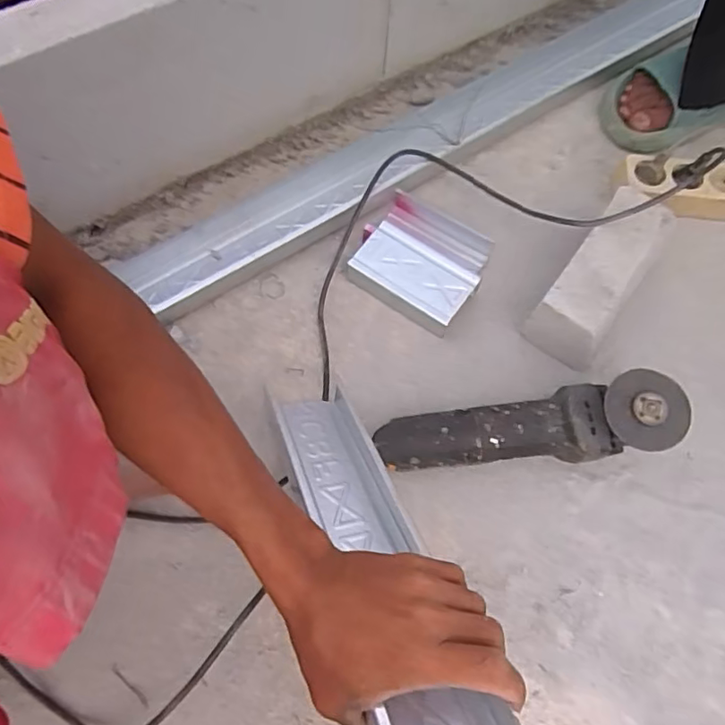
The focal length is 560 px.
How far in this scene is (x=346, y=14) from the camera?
2.153 ft

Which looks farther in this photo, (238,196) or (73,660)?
(238,196)

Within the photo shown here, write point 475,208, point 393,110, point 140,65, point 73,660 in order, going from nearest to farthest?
point 73,660
point 140,65
point 475,208
point 393,110

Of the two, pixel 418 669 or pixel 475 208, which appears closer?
pixel 418 669

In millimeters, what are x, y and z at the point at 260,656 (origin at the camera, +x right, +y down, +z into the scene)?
(-91, 259, 484)

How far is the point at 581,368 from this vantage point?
0.63 meters

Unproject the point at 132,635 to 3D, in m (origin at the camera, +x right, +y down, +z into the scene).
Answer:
(-0.205, 0.244, 0.485)

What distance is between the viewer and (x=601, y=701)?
49.2 cm

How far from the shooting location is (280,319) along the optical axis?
2.092 ft

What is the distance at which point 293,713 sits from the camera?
0.47 metres

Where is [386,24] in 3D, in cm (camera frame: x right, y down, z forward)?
(2.8, -41.5, 69.8)

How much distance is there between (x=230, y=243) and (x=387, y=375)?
25.0 cm

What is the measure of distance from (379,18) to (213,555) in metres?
0.64

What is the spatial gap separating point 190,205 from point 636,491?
60.3cm

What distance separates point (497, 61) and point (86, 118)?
571mm

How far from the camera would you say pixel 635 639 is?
1.683 feet

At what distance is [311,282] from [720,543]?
1.625 ft

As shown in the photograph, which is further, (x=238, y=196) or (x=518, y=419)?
(x=238, y=196)

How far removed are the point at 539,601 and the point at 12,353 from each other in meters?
0.49

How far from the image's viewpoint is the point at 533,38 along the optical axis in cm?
85.5

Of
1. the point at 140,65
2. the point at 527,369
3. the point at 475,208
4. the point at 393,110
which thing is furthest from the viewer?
the point at 393,110

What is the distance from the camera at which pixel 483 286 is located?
679 millimetres

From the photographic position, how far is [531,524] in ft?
1.82
